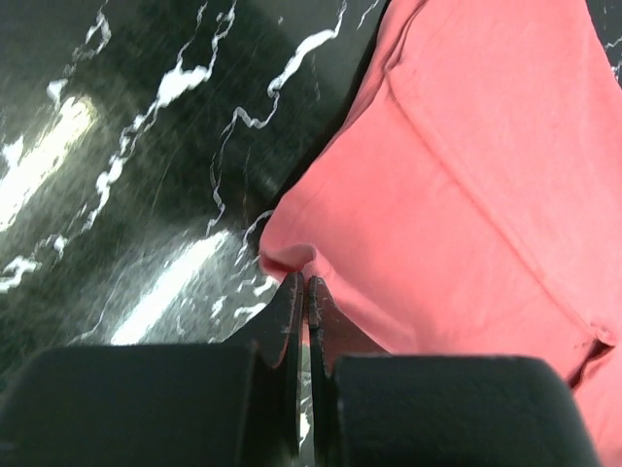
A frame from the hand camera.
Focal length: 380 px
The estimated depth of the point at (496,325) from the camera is thirty-three centimetres.
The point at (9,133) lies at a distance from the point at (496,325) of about thirty-six centimetres.
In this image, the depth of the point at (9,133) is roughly seventeen centimetres.
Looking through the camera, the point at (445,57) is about twenty-four centimetres away.
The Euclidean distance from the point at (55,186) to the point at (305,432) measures sixteen centimetres.
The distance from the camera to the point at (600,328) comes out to thirty-eight centimetres.
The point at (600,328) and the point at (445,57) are thirty-three centimetres apart.
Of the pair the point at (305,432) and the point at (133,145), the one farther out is the point at (133,145).
